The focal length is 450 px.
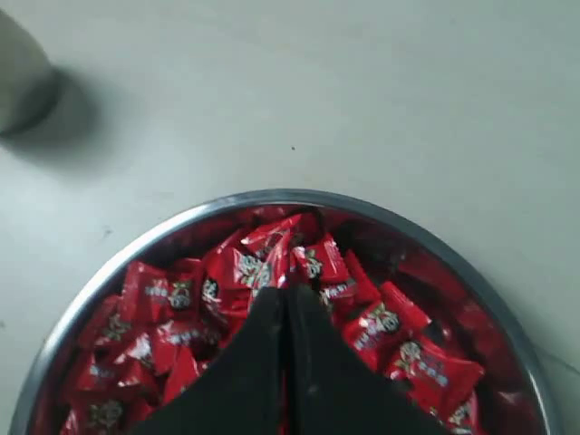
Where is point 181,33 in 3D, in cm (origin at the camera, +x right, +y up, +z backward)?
(-7.5, 11.7, -31.9)

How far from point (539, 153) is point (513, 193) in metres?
0.03

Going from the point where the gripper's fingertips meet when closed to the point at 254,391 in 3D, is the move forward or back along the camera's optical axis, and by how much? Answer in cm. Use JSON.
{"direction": "back", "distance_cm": 5.1}

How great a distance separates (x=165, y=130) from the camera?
291mm

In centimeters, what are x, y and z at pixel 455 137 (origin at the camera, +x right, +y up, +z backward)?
(9.6, 3.5, -25.8)

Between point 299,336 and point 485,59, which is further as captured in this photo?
point 485,59

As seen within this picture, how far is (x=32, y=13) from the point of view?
35.0 cm

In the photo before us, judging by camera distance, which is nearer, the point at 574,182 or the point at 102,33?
the point at 574,182

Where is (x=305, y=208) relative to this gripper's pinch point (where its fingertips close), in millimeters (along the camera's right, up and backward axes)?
(9, 27, -102)

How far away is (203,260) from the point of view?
0.23 m

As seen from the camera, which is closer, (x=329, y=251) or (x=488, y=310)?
(x=488, y=310)

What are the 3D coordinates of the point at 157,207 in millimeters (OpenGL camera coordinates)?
(-79, -6, -271)

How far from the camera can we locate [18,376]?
9.68 inches

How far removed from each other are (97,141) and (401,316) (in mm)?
218

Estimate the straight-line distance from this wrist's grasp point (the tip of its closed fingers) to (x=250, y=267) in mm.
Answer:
98

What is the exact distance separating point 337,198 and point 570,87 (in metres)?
0.16

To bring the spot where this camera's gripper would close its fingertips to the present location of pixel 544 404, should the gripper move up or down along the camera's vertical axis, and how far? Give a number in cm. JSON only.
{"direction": "down", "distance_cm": 4.9}

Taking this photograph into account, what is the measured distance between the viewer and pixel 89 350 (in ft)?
0.72

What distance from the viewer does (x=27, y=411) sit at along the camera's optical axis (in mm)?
202

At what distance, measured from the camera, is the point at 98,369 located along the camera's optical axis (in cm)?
21.6

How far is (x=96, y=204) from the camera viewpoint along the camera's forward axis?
0.914 ft

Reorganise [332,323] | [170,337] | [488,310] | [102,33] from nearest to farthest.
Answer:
1. [332,323]
2. [488,310]
3. [170,337]
4. [102,33]

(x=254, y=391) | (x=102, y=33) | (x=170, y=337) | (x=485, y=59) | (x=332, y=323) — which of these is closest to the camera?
(x=254, y=391)

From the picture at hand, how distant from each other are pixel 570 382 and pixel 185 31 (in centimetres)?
30.9

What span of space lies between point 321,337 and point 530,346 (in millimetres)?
137

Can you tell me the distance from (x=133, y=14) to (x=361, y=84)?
0.18 metres

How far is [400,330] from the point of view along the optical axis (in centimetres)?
21.3
